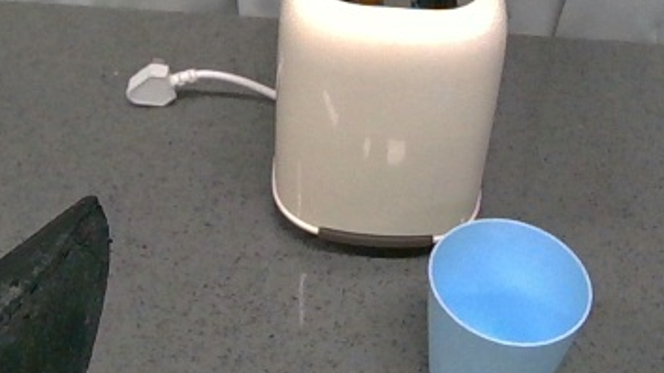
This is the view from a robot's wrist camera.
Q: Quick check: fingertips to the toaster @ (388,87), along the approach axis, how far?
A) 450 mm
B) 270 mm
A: B) 270 mm
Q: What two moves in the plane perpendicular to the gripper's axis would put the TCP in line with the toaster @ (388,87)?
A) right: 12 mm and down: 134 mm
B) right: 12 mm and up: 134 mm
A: A) right: 12 mm and down: 134 mm
